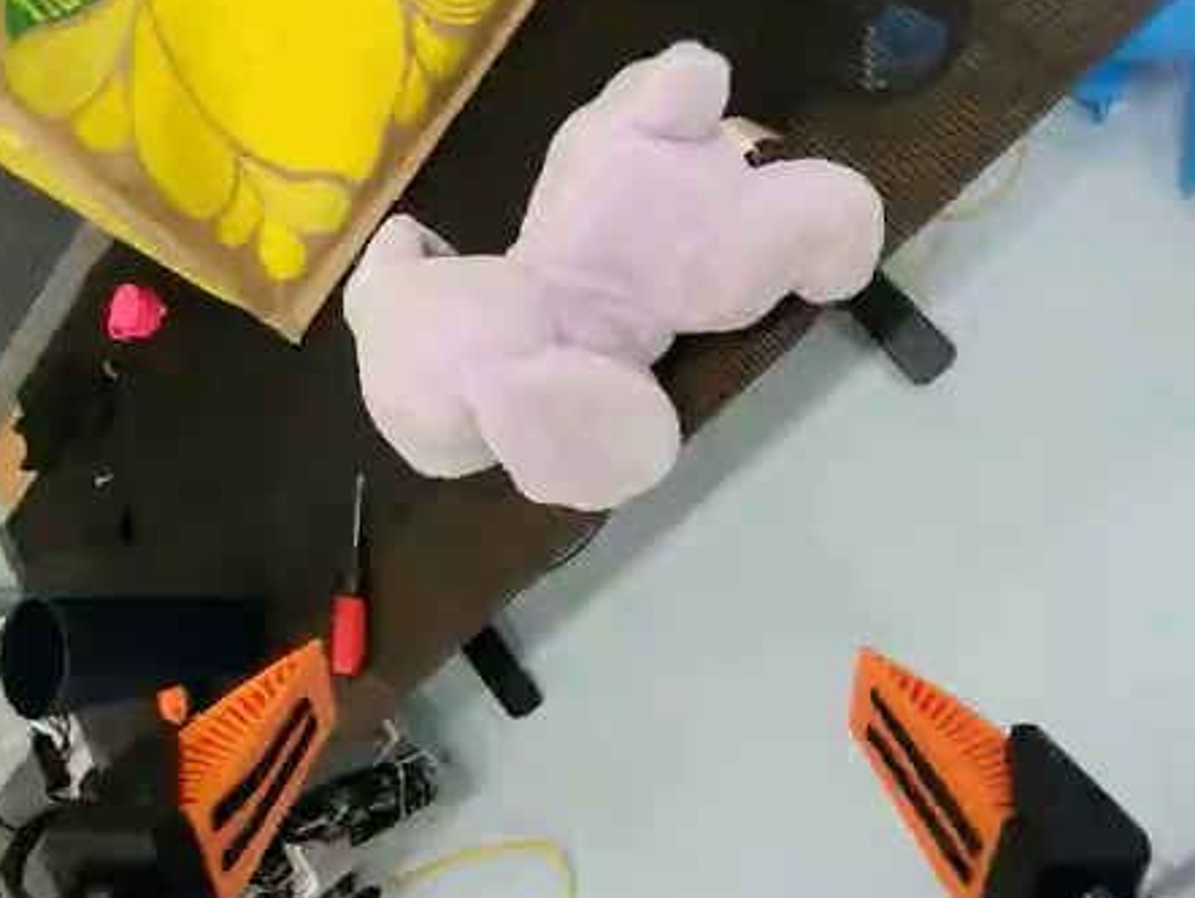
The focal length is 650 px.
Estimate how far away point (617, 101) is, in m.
0.33
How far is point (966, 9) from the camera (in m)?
0.38
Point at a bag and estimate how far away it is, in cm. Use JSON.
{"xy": [271, 20], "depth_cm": 44.4}
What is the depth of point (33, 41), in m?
0.39
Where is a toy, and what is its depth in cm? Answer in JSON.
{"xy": [606, 261], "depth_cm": 33.2}
